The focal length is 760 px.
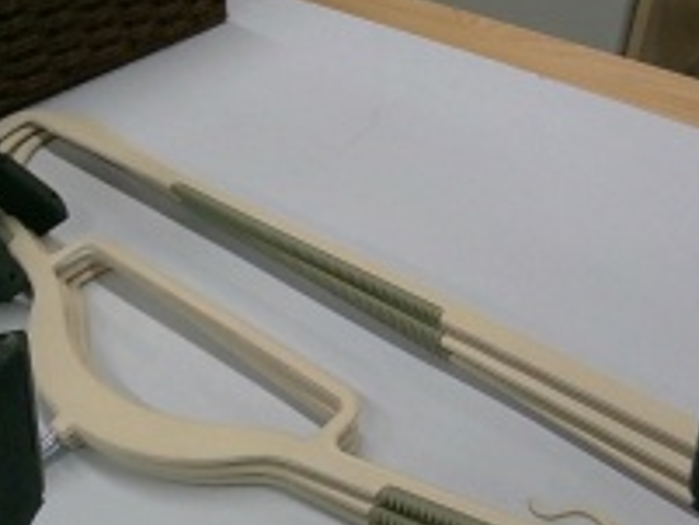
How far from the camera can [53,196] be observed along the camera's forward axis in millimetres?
337

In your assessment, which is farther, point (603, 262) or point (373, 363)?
point (603, 262)

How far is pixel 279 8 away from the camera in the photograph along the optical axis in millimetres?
562

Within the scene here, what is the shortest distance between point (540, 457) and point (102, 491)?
0.486 feet

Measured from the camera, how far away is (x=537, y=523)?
23.2 cm

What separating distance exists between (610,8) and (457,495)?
1.440m

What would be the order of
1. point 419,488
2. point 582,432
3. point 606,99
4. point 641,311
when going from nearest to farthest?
point 419,488 → point 582,432 → point 641,311 → point 606,99

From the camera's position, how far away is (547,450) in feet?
0.844

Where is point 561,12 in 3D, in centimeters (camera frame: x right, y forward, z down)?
(40.7, 153.0, -48.2)

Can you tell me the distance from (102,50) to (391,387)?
1.039ft

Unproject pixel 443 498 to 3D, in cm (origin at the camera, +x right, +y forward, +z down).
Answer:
(2.9, 23.4, 7.4)

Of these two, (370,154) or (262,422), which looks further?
(370,154)

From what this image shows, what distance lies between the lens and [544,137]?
414mm

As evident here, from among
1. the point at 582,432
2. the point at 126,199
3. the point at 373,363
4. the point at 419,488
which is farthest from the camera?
the point at 126,199

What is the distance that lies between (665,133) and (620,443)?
216 millimetres

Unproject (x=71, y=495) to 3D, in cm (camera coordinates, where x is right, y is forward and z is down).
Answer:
(-9.3, 24.3, 7.8)

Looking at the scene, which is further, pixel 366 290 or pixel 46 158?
pixel 46 158

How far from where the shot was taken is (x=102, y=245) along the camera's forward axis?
338 mm

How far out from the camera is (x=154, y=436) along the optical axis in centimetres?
25.6

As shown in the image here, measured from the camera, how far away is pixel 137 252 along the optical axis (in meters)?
0.344

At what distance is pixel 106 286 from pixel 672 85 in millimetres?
375

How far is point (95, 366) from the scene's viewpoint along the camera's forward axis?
0.288 metres

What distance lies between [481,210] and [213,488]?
0.189m
